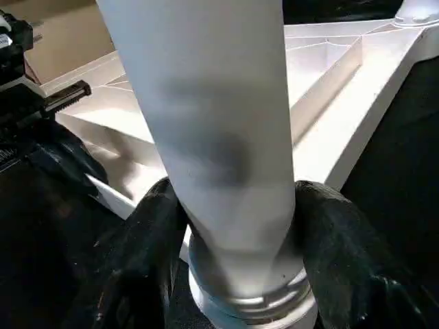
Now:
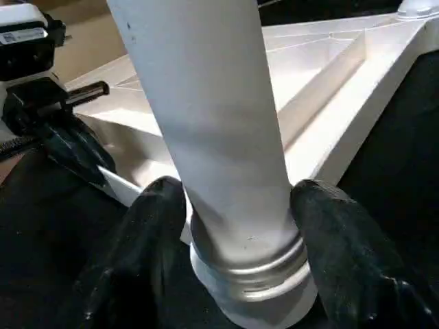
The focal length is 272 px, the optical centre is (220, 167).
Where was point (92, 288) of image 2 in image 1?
on the gripper
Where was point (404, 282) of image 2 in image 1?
on the gripper
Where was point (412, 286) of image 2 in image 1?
on the gripper
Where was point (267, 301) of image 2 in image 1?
out of view
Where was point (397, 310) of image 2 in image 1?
on the gripper
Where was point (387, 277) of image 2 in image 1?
on the gripper
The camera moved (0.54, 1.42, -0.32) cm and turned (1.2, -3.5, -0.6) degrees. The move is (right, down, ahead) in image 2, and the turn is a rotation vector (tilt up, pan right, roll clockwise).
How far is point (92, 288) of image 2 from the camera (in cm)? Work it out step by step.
Match in image 1: it moves with the camera, so can't triangulate
Estimated depth ≈ 5.9 cm
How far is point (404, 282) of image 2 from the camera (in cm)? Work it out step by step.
Match in image 1: it moves with the camera, so can't triangulate
Estimated depth ≈ 5.8 cm
